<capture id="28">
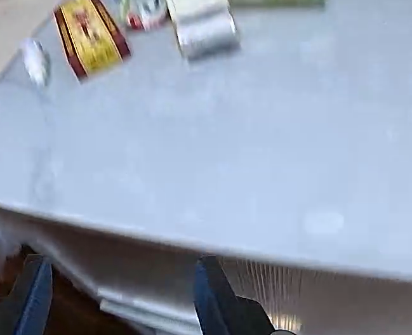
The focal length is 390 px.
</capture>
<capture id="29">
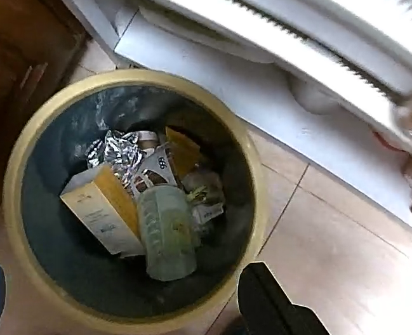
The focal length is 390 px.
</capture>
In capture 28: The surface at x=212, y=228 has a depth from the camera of 247 mm.
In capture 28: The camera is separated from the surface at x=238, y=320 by 87 mm.
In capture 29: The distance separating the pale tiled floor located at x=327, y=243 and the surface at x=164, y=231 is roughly 283 mm.
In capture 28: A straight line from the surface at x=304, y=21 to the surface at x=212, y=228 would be 224 mm long.
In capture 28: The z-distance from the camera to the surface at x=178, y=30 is 326 mm.
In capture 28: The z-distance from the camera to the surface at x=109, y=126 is 321 mm.
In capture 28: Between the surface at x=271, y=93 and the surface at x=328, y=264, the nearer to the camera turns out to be the surface at x=328, y=264.
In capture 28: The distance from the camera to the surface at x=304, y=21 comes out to 351 mm.
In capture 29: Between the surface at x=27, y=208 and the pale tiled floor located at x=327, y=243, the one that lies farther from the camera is the pale tiled floor located at x=327, y=243.
